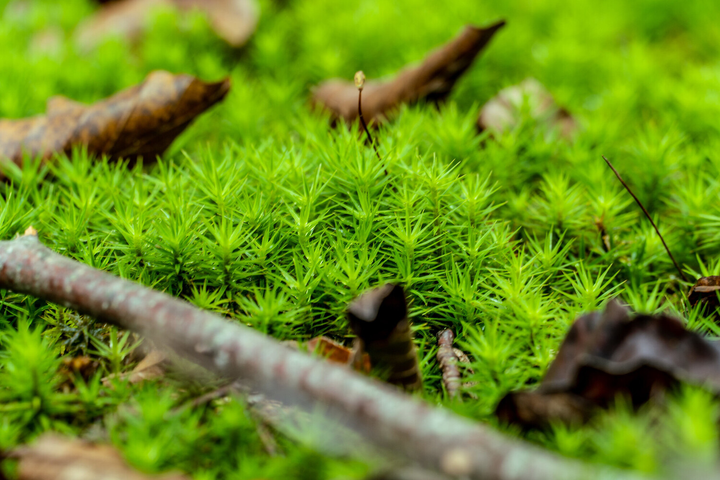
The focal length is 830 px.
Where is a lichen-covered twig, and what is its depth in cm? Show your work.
Location: (449, 362)
Edges: (444, 330), (453, 397)
Size in pixels = sqrt((453 - 444)**2 + (397 - 330)**2) = 68 px
True size ~ 1.4 cm
Depth = focal length * true size / size in pixels = 830 * 1.4 / 68 = 17.1 cm
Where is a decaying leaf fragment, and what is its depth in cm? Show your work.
Location: (406, 80)
Edges: (331, 112), (504, 23)
Size in pixels = sqrt((504 - 331)**2 + (112 - 23)**2) = 195 px
True size ~ 5.9 cm
Depth = focal length * true size / size in pixels = 830 * 5.9 / 195 = 25.1 cm
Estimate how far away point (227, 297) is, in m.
0.183
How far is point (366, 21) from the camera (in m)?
0.292
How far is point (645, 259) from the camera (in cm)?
19.9
